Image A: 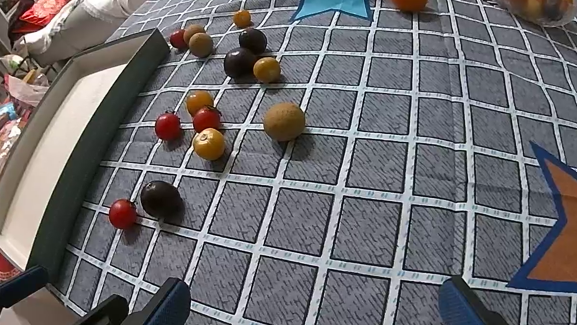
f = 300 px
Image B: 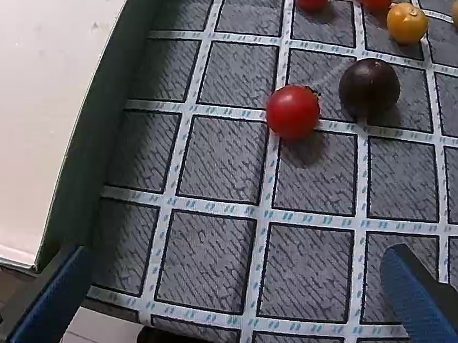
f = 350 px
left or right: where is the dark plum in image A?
left
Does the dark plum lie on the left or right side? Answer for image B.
right
